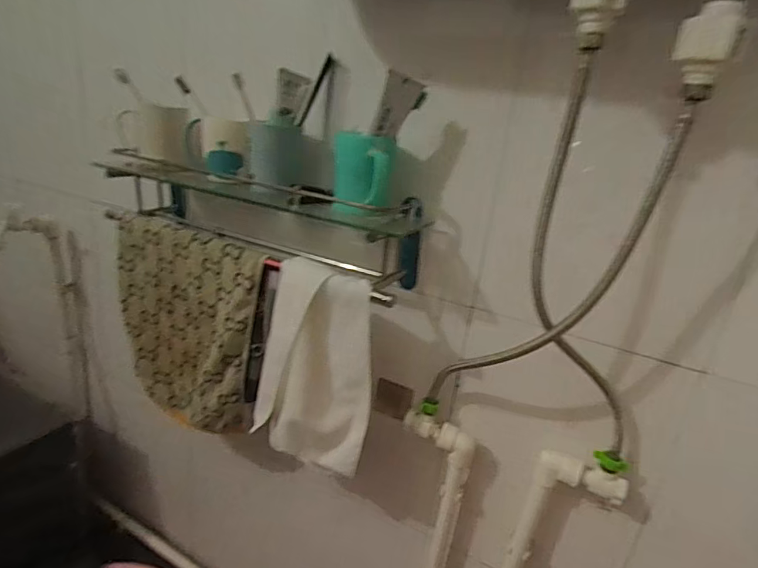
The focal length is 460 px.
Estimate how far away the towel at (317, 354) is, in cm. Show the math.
Opposite edges: (337, 271), (302, 461)
Actual span ≈ 28.6 cm
Apparent span = sqrt((337 - 302)^2 + (461 - 271)^2) = 193 px
Depth = focal length * actual span / apparent span = 460 * 28.6 / 193 = 68.2 cm
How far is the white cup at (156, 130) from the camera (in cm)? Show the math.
Opposite edges: (115, 123), (187, 123)
Actual span ≈ 12.4 cm
Apparent span = 187 - 115 = 72 px
Depth = focal length * actual span / apparent span = 460 * 12.4 / 72 = 79.2 cm
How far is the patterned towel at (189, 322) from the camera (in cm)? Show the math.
Opposite edges: (186, 226), (186, 425)
Actual span ≈ 35.3 cm
Apparent span = 425 - 226 = 199 px
Depth = focal length * actual span / apparent span = 460 * 35.3 / 199 = 81.6 cm
